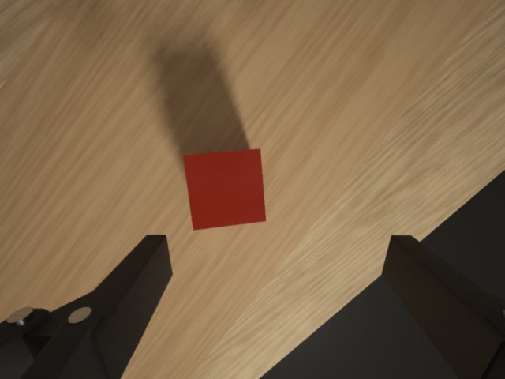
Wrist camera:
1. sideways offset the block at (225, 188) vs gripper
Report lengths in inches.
1.1 in to the left.
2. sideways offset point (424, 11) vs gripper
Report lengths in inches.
4.9 in to the right.
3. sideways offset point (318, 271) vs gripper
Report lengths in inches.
1.9 in to the right.
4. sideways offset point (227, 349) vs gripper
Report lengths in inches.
1.3 in to the left.
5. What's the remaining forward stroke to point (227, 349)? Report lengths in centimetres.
5.2 cm.
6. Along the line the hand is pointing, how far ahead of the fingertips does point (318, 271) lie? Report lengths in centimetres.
7.8 cm.
